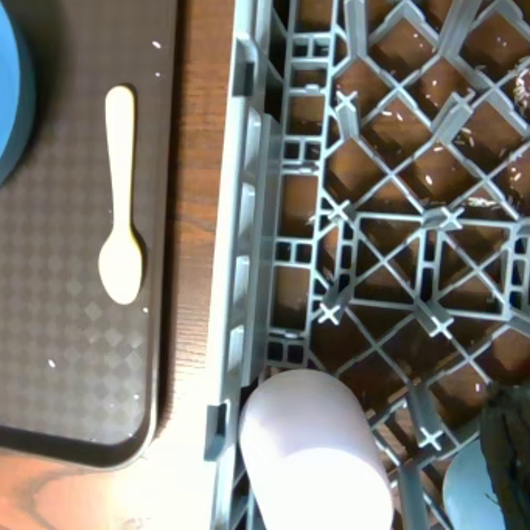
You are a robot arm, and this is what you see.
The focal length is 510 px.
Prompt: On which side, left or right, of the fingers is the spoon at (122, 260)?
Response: Left, that's it.

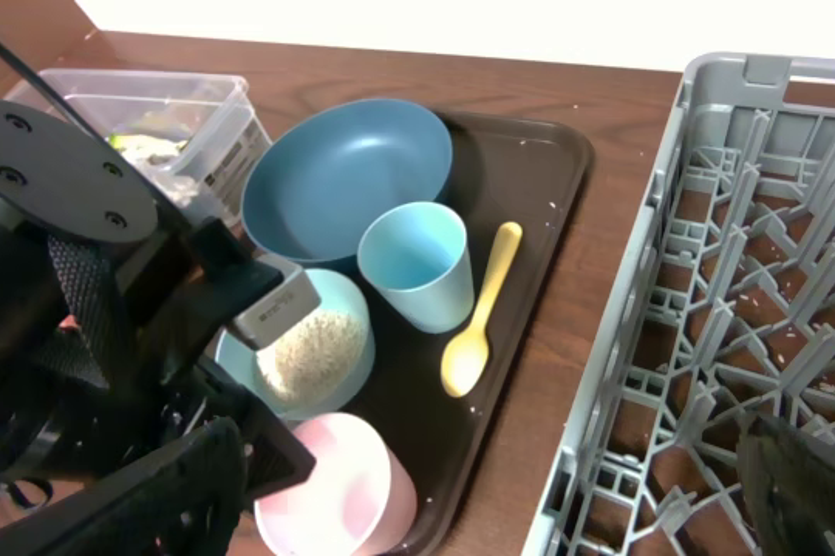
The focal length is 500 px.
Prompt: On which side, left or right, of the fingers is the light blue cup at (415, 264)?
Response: Left, that's it.

